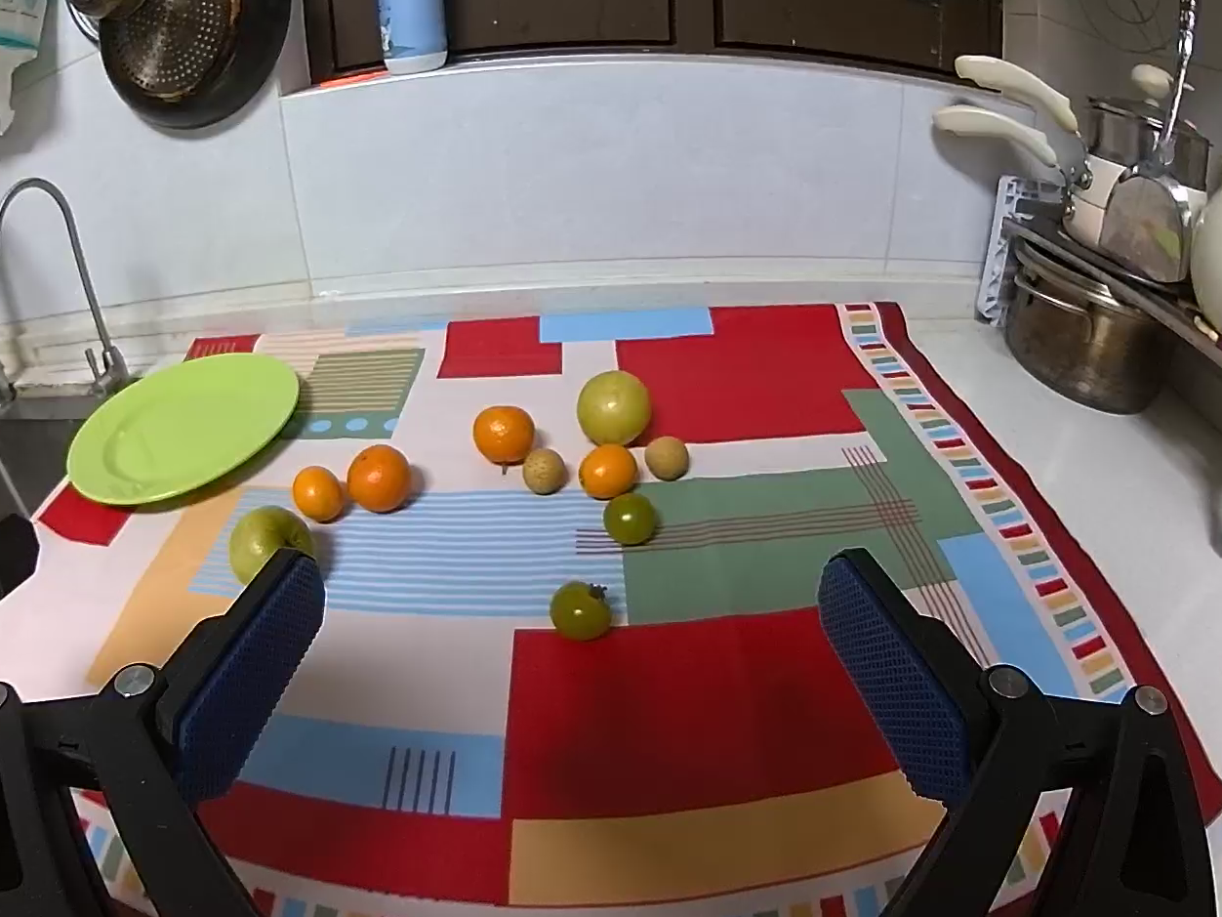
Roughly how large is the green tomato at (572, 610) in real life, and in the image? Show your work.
Actual size ~ 2.8 cm
Endpoints: (549, 610), (609, 610)
Size in pixels = 609 - 549 = 60 px
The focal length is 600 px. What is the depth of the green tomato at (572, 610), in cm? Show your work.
Distance from the camera = focal length * actual size / size in pixels = 600 * 2.8 / 60 = 28.0 cm
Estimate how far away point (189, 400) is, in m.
0.464
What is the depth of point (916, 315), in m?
0.561
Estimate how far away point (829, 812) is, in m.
0.174
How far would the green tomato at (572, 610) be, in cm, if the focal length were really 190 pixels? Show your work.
Distance from the camera = focal length * actual size / size in pixels = 190 * 2.8 / 60 = 8.9 cm
